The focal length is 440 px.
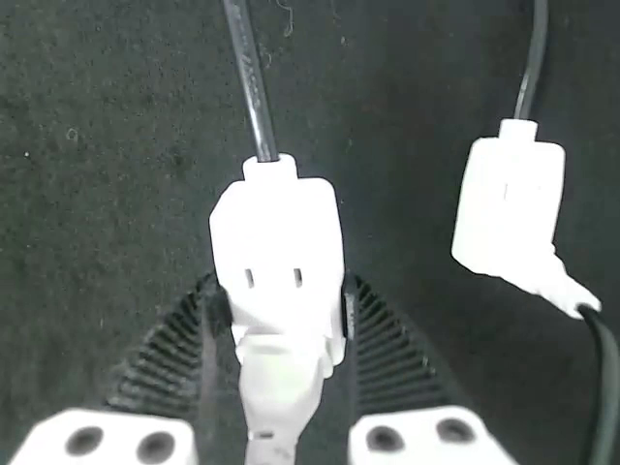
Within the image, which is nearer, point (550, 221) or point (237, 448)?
point (550, 221)

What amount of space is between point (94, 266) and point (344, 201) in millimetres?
102

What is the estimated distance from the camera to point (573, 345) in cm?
18.0

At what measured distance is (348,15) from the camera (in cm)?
16.2

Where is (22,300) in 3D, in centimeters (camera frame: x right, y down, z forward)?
(-11.3, 3.0, 17.7)

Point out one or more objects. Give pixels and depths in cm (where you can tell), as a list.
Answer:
- white slotted socket (276, 243): 11.4 cm
- black lead (247, 78)

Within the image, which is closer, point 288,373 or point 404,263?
point 288,373

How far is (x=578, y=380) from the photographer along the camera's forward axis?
0.18 m

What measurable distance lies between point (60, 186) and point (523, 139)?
0.17 metres

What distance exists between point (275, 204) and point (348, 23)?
0.290 feet

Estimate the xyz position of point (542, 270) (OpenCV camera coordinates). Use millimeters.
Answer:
(77, 14, 143)

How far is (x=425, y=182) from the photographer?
0.562 feet

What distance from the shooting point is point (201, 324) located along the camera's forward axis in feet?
0.34

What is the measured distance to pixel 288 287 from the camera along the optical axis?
0.382 feet

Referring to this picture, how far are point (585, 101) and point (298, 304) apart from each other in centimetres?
13.5

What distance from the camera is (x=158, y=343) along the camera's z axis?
9.7 centimetres

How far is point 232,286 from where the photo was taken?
0.12 meters
